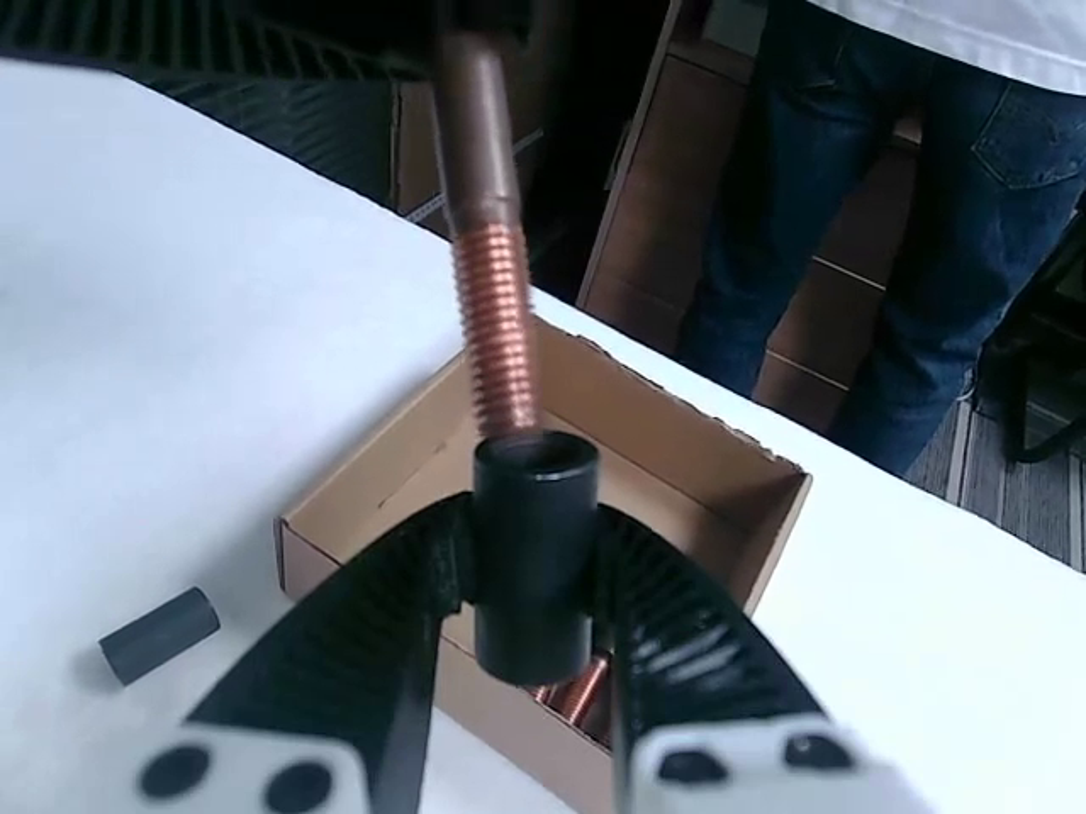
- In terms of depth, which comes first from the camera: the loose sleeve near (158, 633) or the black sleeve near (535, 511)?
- the black sleeve
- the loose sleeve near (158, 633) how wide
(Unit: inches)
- around 0.7 inches
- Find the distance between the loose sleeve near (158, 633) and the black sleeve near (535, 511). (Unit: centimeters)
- around 20.0 centimeters
